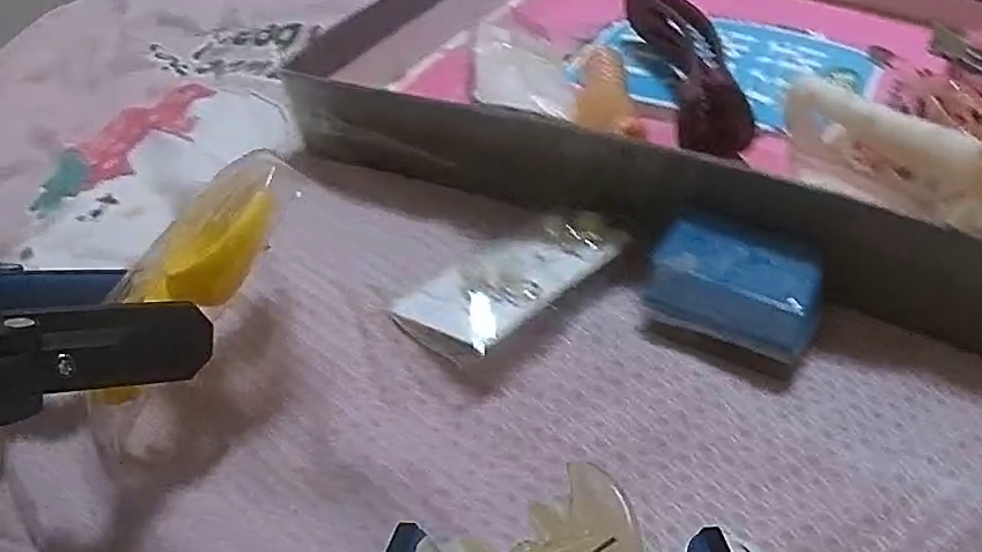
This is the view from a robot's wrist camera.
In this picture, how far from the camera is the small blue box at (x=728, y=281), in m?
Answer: 0.171 metres
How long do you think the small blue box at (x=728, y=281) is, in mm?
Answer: 44 millimetres
